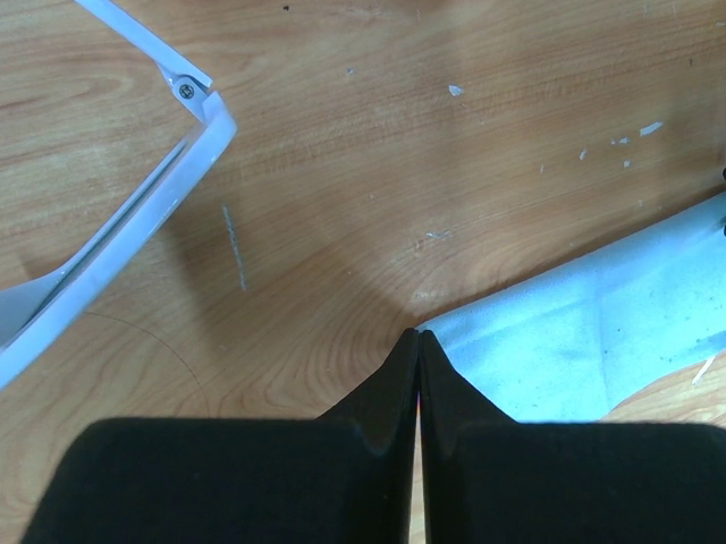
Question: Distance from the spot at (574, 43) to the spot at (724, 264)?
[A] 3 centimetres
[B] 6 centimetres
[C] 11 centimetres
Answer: C

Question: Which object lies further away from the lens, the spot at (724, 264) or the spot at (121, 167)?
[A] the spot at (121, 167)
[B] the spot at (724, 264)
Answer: B

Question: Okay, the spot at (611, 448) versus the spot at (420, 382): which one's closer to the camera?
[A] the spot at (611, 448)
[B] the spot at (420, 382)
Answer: A

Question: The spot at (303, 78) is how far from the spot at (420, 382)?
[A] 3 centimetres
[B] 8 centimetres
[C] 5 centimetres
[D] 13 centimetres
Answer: B

